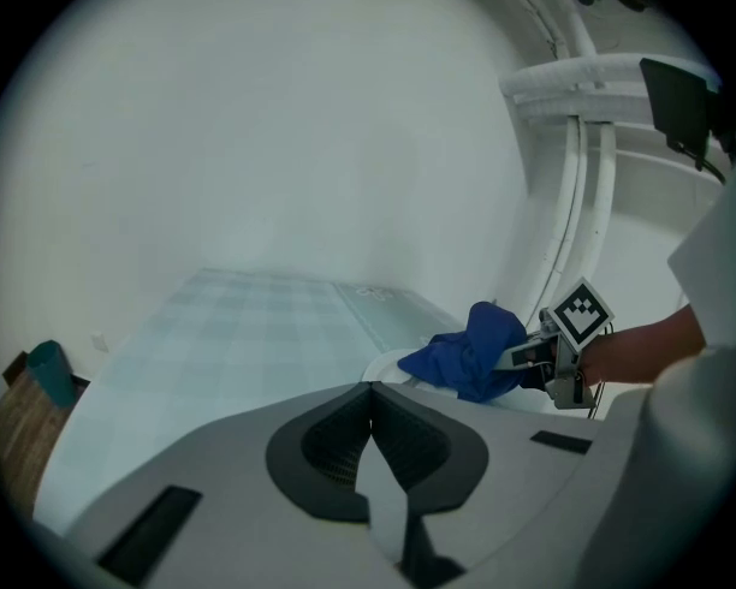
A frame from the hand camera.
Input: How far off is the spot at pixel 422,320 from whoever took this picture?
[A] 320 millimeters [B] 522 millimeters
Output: [B] 522 millimeters
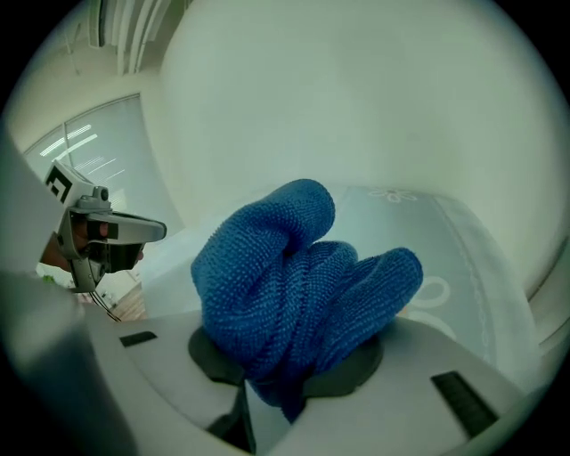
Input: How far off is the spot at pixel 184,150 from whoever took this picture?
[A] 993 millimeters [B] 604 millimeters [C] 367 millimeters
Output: [A] 993 millimeters
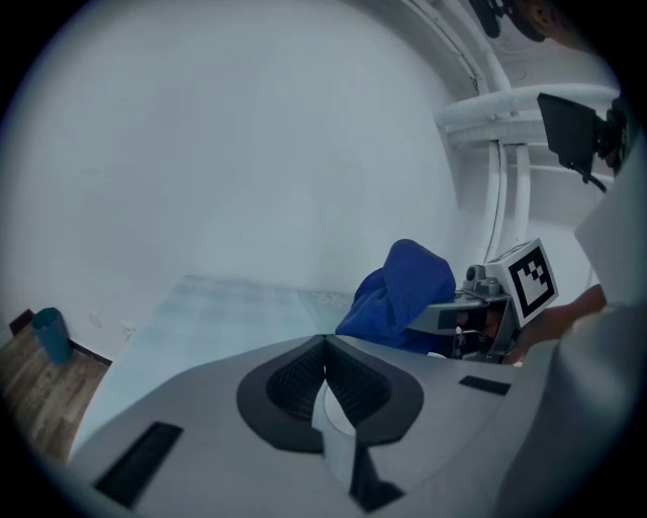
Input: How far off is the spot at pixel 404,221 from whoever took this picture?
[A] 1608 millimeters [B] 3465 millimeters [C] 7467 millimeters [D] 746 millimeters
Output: [D] 746 millimeters
